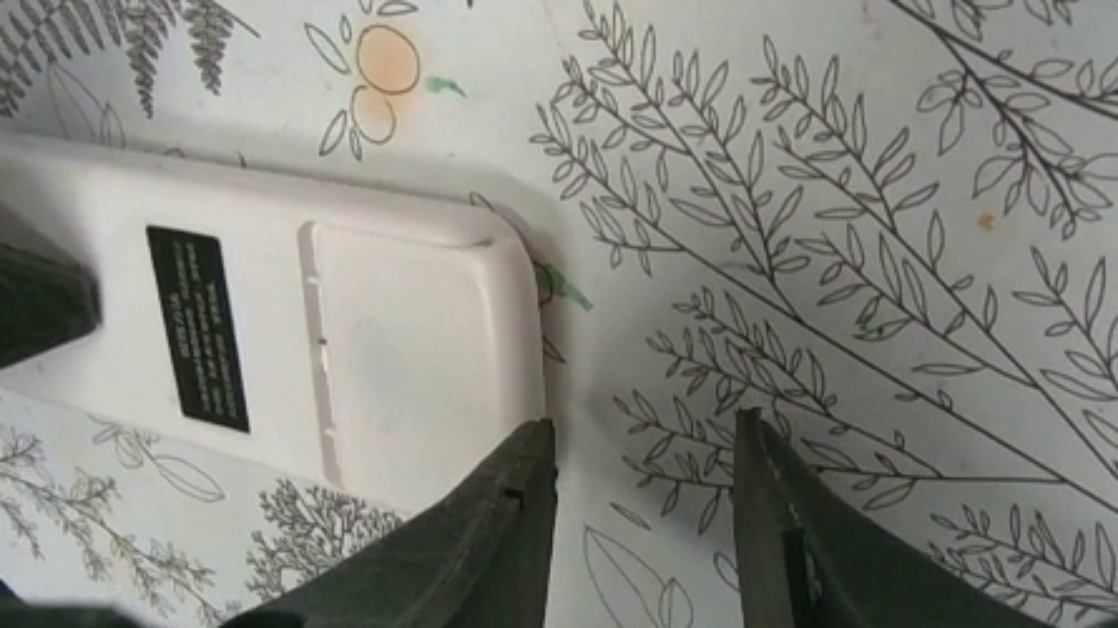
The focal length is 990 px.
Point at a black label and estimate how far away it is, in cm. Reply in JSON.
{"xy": [187, 262], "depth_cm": 16.8}
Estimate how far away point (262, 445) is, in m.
0.17
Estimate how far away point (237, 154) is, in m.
0.18
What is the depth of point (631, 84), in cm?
14.3
